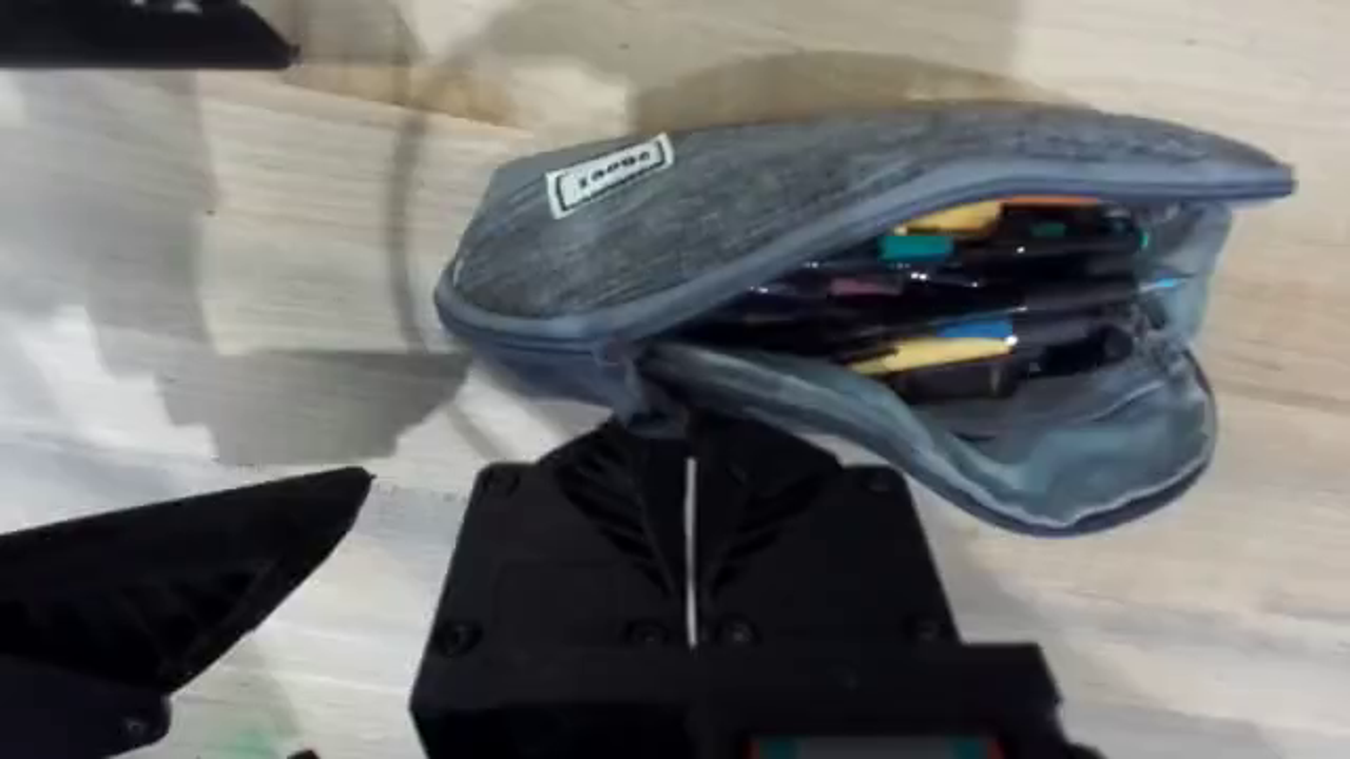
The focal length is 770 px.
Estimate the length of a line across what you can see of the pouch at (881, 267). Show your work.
Physical span ~ 22.3 cm
Edges: (511, 163), (1190, 354)
Span in pixels = sqrt((1190 - 511)**2 + (354 - 163)**2) = 705 px
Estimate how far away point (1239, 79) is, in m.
0.254
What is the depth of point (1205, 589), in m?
0.320
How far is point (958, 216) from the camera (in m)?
0.233
